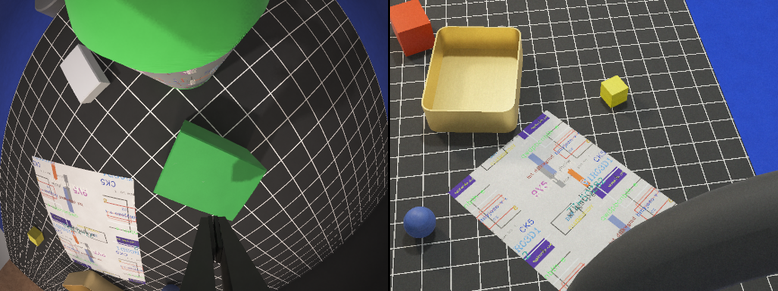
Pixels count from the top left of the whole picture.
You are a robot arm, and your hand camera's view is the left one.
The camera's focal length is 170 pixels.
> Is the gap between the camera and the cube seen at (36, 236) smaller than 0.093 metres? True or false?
False.
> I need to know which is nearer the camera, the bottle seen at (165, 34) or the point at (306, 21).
That would be the bottle seen at (165, 34).
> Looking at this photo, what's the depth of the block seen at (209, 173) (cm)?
Around 12.8 centimetres.
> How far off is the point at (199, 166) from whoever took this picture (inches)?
Its depth is about 5.0 inches.
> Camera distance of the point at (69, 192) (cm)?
The depth is 20.8 centimetres.
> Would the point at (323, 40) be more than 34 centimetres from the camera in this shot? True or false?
False.
